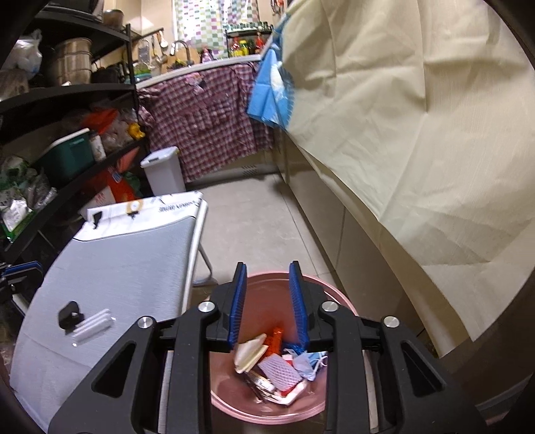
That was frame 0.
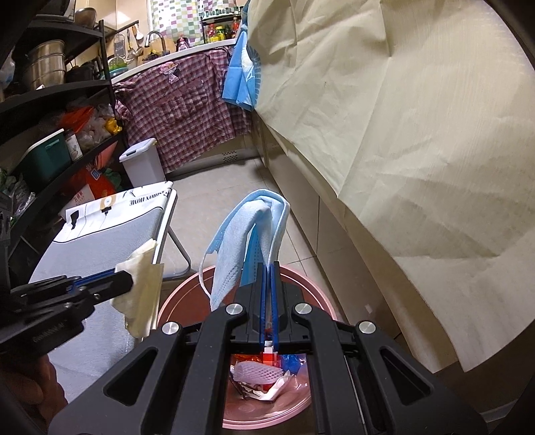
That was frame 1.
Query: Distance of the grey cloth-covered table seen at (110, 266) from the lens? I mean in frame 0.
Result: Its depth is about 33.4 cm.
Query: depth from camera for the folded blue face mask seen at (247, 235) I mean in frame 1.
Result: Close to 12.8 cm.
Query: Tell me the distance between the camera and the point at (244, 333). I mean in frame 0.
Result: I'd estimate 38.1 cm.
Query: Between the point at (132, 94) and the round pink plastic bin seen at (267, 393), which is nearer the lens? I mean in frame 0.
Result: The round pink plastic bin seen at (267, 393) is closest.
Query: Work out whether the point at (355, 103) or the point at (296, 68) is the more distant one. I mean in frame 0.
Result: The point at (296, 68), it's more distant.
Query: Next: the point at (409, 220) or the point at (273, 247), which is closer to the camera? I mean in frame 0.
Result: The point at (409, 220) is closer to the camera.
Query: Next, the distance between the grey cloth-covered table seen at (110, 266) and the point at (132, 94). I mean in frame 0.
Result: Somewhere around 117.1 cm.
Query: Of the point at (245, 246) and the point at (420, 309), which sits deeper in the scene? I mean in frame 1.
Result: I think the point at (245, 246).
